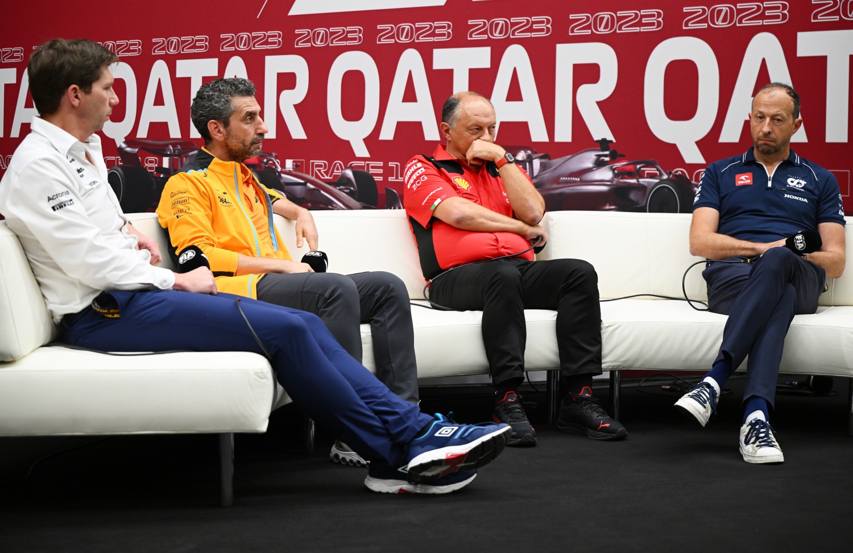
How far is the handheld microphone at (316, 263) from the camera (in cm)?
274.8
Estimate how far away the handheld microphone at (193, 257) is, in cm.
243.0
